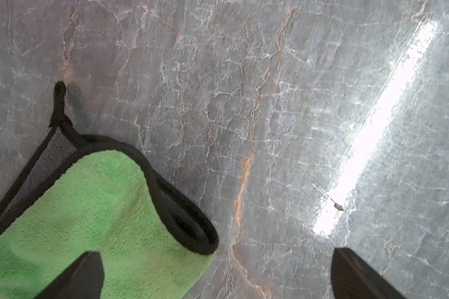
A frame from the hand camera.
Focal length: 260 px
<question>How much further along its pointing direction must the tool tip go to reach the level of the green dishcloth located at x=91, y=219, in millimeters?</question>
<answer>77 mm</answer>
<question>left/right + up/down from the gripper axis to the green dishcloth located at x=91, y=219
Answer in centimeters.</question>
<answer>9 cm to the left; 6 cm down</answer>
